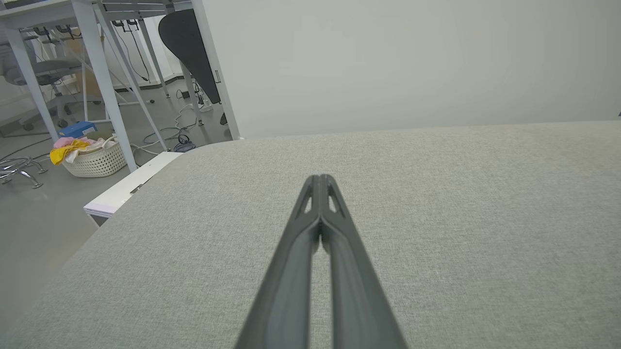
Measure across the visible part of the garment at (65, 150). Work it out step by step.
True size ≈ 16.4 cm
Edges: (51, 159), (82, 140)
Apparent size = √((82 - 51)² + (159 - 140)²) = 36 px
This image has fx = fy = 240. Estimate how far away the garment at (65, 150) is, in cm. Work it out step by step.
Depth = focal length × true size / apparent size = 240 × 16.4 / 36 = 109.3 cm
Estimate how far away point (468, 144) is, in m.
0.381
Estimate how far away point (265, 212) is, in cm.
29.8
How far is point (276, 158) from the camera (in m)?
0.407
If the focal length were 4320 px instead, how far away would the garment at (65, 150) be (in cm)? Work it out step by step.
Depth = focal length × true size / apparent size = 4320 × 16.4 / 36 = 1968.0 cm
